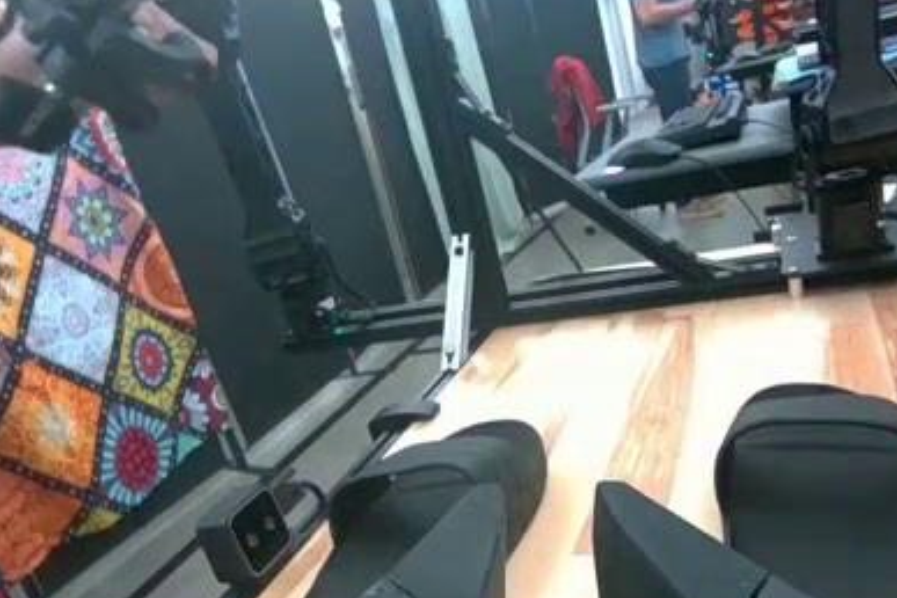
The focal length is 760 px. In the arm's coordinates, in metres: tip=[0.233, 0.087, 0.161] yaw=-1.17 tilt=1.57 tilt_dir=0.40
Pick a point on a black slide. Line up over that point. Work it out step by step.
Black slide: pixel (826, 467)
Spot straight below the gripper: below the picture
Gap right in the picture ≈ 0.126 m
Gap up in the picture ≈ 0.223 m
Picture right, in the arm's axes = (cos(yaw), sin(yaw)) = (cos(-1.17), sin(-1.17)) = (0.390, -0.921)
Picture up, in the arm's axes = (-sin(yaw), cos(yaw)) = (0.921, 0.390)
Move = gap right · picture right + gap up · picture up = 0.126 · (0.390, -0.921) + 0.223 · (0.921, 0.390) = (0.255, -0.029) m
New position = tip + move = (0.233, 0.087) + (0.255, -0.029) = (0.488, 0.058) m
Distance to move = √(0.255² + (-0.029)²) = 0.257 m
Lined up to begin with (within 0.02 m)? 0.257 ≥ 0.02, so no
